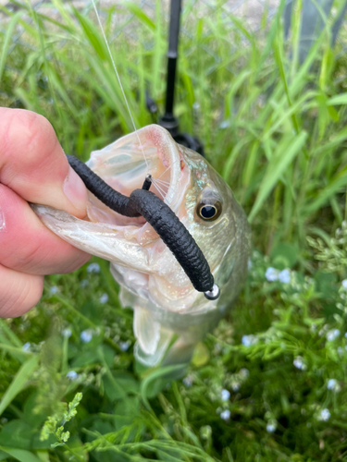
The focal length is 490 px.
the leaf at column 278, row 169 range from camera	34.7 cm
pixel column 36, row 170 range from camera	21.8 cm
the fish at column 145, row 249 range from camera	23.7 cm
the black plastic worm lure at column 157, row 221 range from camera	20.8 cm
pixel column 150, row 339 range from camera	31.6 cm
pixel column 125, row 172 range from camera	25.5 cm
